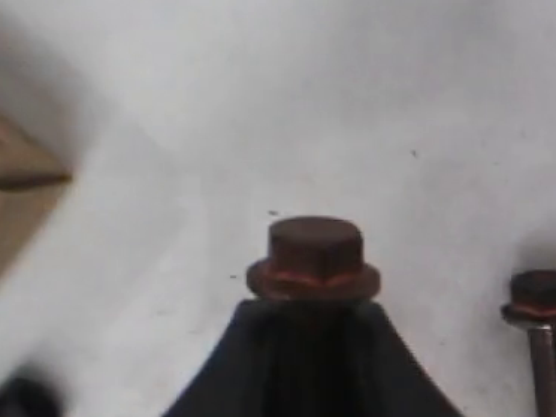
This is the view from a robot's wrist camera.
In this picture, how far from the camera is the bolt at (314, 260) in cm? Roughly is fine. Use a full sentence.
The picture puts the bolt at (314, 260) at a depth of 10 centimetres.

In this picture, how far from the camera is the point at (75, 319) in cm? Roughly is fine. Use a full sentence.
The picture puts the point at (75, 319) at a depth of 20 centimetres.

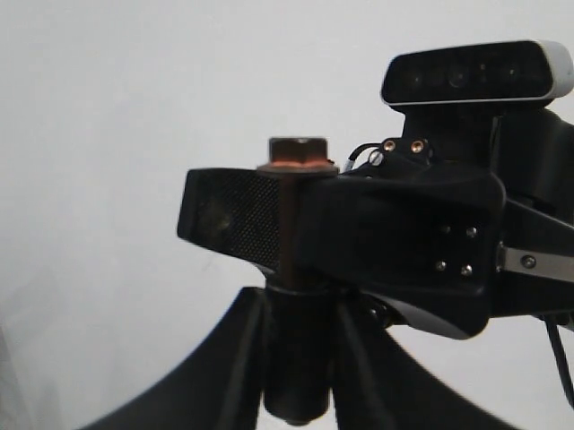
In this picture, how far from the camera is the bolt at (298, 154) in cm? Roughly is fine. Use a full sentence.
The picture puts the bolt at (298, 154) at a depth of 10 centimetres.

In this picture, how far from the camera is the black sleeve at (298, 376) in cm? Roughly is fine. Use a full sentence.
The picture puts the black sleeve at (298, 376) at a depth of 10 centimetres.

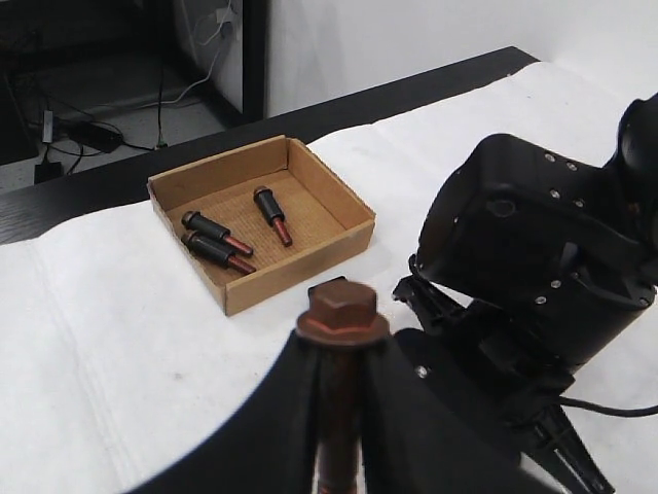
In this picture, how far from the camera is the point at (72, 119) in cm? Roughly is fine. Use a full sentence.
The picture puts the point at (72, 119) at a depth of 169 centimetres.

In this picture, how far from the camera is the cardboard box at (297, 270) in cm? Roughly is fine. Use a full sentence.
The picture puts the cardboard box at (297, 270) at a depth of 44 centimetres.

